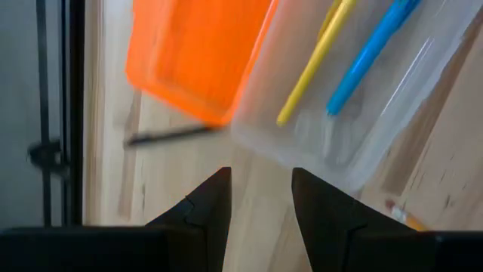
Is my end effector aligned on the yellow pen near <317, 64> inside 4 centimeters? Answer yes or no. No.
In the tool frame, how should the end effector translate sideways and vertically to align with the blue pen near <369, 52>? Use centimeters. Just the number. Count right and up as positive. [9.7, 5.3]
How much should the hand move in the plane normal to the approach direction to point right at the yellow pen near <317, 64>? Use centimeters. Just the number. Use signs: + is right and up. [5.9, 4.2]
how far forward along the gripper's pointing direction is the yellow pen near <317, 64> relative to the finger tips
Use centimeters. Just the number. 14.2
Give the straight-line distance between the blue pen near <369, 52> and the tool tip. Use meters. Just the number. 0.166
